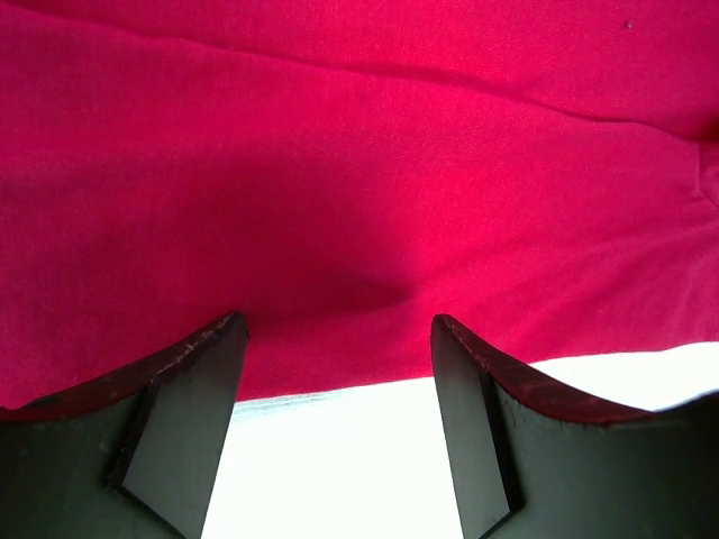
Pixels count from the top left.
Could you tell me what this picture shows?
A close view of red cloth lying over a white surface, with a dark gripper's fingers reaching in from the bottom.
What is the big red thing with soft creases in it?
A piece of fabric
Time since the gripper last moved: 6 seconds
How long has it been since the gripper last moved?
6 seconds
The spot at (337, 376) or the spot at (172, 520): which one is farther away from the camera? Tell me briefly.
That would be the spot at (337, 376).
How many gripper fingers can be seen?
Two
